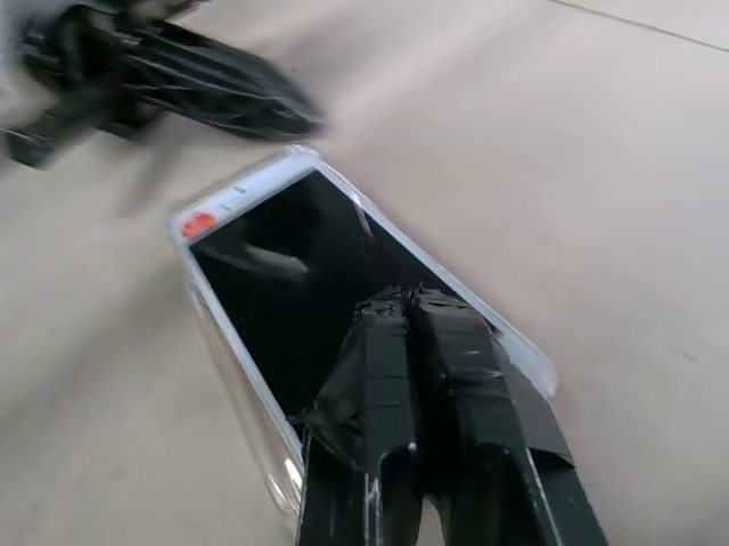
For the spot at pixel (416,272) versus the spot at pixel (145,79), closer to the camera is the spot at pixel (416,272).
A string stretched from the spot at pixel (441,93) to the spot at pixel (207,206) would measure 10.8 cm.
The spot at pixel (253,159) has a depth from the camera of 18.0 cm.
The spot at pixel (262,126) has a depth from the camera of 17.7 cm.
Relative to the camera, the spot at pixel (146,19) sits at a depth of 16.7 cm.
